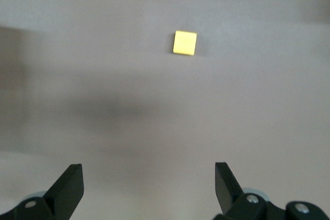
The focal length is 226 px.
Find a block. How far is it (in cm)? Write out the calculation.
Position in the image: (185, 42)
Opposite edges: (183, 54), (186, 31)
Span in pixels = sqrt((186 - 183)^2 + (54 - 31)^2) = 23 px
Physical span ≈ 5.3 cm
Depth = focal length * physical span / span in pixels = 226 * 5.3 / 23 = 52.1 cm
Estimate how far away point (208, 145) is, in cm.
61.3
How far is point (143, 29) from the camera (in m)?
0.57
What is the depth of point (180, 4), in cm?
55.8
